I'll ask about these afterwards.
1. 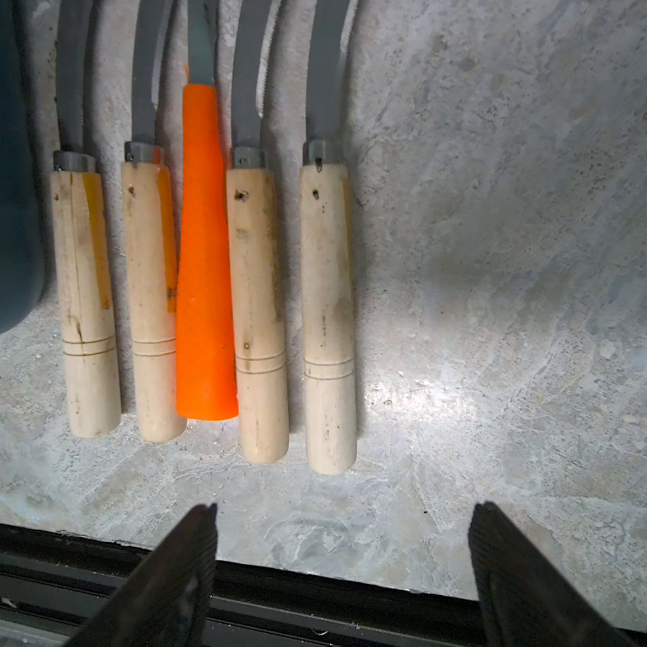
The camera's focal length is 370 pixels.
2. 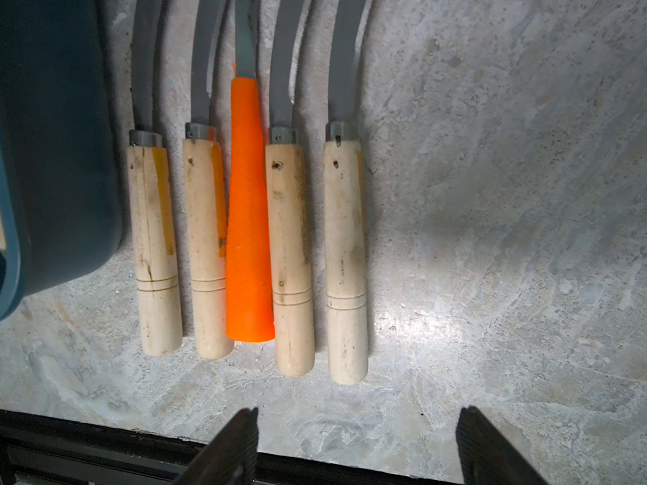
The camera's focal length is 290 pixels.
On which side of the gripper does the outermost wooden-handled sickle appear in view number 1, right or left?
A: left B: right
A
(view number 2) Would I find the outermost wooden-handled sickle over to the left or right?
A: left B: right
A
